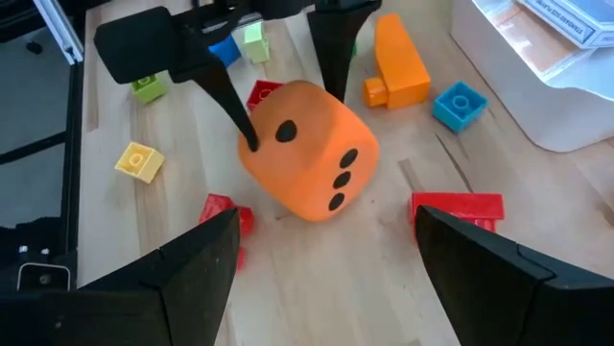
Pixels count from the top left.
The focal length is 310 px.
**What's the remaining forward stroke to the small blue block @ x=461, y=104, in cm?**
18.5 cm

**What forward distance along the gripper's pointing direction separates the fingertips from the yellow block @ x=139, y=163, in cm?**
19.6 cm

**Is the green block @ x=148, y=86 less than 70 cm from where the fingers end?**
Yes

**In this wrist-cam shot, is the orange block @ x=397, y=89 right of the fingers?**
Yes

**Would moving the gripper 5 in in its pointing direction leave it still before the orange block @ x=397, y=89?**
Yes

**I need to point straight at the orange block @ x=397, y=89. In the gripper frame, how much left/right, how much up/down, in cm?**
7.2 cm to the right, 2.6 cm up

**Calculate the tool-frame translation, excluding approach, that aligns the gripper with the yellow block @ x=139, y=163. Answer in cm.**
17.6 cm to the left, 4.6 cm down

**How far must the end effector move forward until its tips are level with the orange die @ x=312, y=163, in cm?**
10.1 cm

